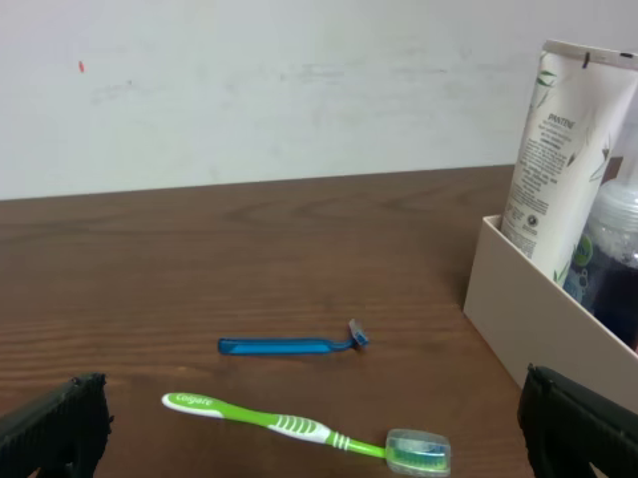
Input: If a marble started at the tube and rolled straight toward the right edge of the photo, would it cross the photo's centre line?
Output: No.
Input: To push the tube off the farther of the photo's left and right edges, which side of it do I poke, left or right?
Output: Right.
